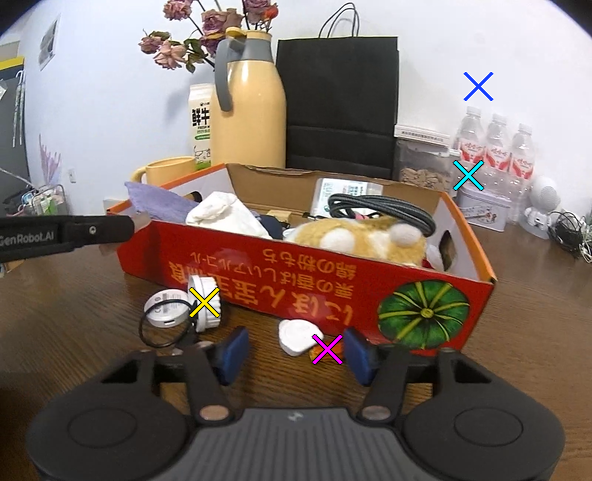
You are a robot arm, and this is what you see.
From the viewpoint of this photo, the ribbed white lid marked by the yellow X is 17.6 cm away.
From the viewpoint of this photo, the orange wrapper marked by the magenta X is 17.2 cm away.
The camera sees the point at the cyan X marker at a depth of 46.3 cm.
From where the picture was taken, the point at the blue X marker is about 39.7 cm away.
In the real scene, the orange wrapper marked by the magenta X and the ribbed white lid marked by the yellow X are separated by 8.6 cm, point to point.
